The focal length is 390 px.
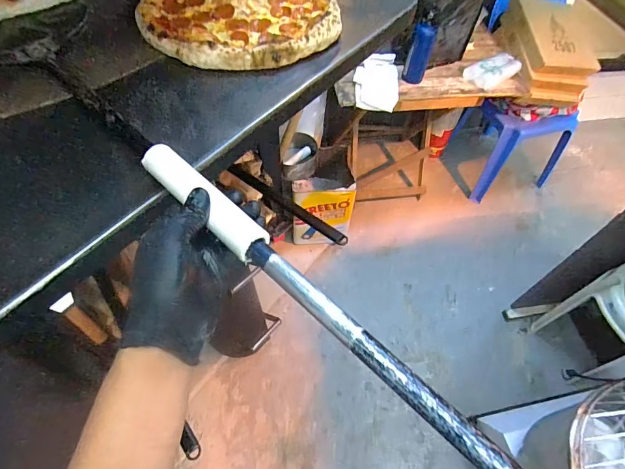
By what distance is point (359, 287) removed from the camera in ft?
5.338

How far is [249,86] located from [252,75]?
0.092 ft

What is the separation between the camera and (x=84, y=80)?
1.616 feet

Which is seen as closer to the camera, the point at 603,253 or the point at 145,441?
the point at 145,441

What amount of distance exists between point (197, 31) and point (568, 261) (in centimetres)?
136.9

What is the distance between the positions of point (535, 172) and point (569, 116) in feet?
1.265

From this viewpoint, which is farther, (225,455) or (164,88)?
(225,455)

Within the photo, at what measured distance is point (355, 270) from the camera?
1.646 metres

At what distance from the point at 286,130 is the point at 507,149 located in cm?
98.1

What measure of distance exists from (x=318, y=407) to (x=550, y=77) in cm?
148.6

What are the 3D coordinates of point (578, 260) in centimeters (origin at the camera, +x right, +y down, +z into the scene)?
(88.7, 8.6, 129.1)

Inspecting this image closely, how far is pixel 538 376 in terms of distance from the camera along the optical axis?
144.9 centimetres

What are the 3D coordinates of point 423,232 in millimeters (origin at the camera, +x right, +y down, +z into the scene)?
(498, -7, 1738)

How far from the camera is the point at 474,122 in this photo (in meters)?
2.185

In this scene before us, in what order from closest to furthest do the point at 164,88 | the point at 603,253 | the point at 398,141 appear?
the point at 164,88 < the point at 603,253 < the point at 398,141

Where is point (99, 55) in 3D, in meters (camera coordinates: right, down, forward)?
(-0.299, -0.251, 0.543)

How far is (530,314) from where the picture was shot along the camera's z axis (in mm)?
1495

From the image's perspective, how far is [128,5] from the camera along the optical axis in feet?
2.013

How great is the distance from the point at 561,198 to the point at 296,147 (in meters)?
1.425

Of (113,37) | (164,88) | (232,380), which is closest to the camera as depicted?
(164,88)

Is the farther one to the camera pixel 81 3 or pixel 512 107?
pixel 512 107

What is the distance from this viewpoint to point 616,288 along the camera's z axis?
1.208m

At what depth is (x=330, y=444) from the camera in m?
1.282
